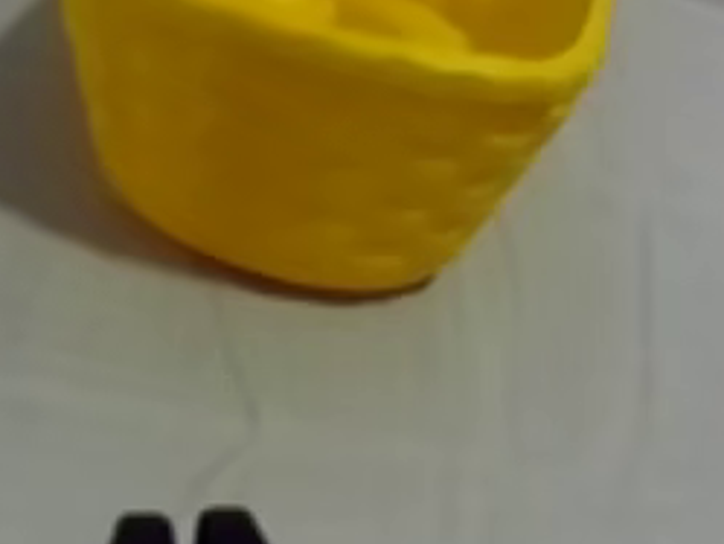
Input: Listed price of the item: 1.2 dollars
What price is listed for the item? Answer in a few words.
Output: 1.2 dollars
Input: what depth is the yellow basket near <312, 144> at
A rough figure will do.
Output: 34cm
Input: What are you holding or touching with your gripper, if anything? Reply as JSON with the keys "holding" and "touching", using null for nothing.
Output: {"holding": null, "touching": null}
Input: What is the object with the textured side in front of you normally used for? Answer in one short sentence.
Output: It is normally used for holding or carrying things.
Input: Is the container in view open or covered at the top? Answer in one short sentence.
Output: The container is open at the top.
